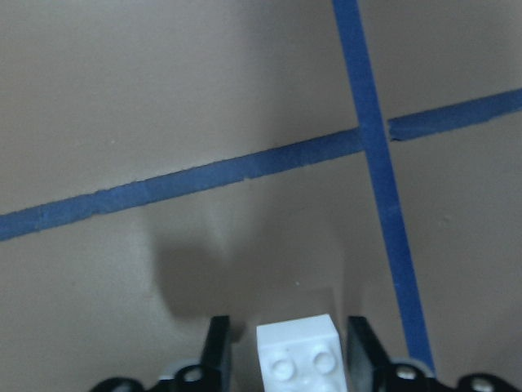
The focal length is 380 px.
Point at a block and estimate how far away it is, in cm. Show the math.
Pixel: (299, 354)
Edge pixels: (260, 365), (341, 352)
Span in the image = √((341 − 260)² + (365 − 352)²) = 82 px
Real span ≈ 3.2 cm
Distance = focal length × real span / span in the image = 380 × 3.2 / 82 = 14.8 cm
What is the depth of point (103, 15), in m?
0.151
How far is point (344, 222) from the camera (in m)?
0.161
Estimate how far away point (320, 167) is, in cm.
15.8
